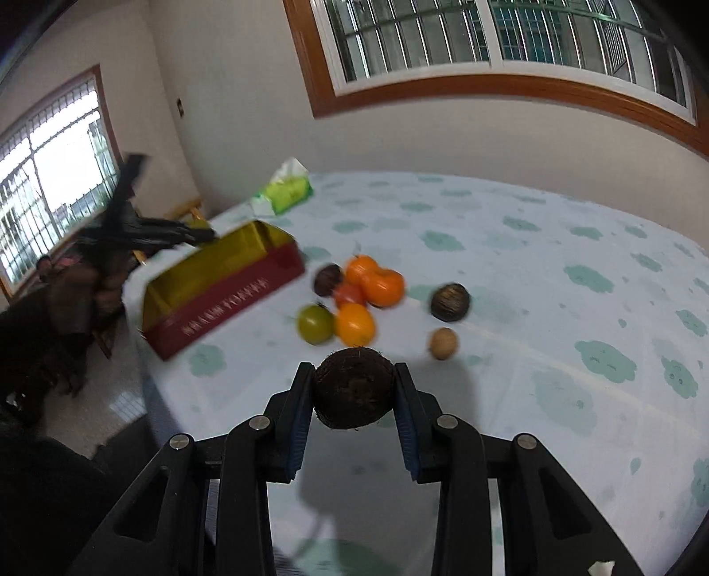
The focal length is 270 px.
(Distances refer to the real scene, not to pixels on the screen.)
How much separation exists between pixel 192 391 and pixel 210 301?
0.345 ft

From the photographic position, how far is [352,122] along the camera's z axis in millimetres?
889

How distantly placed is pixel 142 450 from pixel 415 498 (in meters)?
0.26

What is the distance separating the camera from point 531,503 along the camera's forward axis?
0.04 meters

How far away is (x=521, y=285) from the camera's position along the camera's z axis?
0.829ft

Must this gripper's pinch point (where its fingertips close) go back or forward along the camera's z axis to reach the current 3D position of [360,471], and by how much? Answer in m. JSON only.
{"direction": "forward", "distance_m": 0.025}

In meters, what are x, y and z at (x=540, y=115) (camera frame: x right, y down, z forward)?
(0.499, -0.493, 0.467)

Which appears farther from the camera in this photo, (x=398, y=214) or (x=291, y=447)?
(x=398, y=214)

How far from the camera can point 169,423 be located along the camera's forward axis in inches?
8.02

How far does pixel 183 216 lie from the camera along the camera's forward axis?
970mm

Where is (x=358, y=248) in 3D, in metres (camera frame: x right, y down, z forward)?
(0.008, -0.074, 0.380)

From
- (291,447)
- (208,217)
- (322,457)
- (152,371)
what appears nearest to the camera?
(291,447)

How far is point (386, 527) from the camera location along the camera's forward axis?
0.394 feet

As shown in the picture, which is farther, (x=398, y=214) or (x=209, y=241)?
(x=398, y=214)

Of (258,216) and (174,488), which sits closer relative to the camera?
(174,488)

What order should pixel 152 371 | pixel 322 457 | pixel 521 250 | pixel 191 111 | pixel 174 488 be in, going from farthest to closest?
1. pixel 191 111
2. pixel 521 250
3. pixel 152 371
4. pixel 322 457
5. pixel 174 488

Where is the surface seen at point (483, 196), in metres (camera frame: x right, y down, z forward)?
(0.251, -0.201, 0.454)

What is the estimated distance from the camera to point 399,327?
249 millimetres

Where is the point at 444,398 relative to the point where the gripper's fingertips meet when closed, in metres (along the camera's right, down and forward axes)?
(0.066, 0.035, 0.053)

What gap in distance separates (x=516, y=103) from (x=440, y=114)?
0.815 feet

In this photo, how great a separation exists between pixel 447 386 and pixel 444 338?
0.123 feet

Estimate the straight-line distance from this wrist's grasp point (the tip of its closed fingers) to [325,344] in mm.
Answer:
124

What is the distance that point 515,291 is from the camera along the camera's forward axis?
9.78 inches

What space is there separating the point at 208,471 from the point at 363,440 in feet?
0.43

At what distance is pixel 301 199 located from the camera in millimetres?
630

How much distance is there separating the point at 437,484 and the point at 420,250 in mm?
279

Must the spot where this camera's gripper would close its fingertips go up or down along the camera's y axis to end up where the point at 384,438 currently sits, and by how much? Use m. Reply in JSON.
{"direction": "down", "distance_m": 0.058}
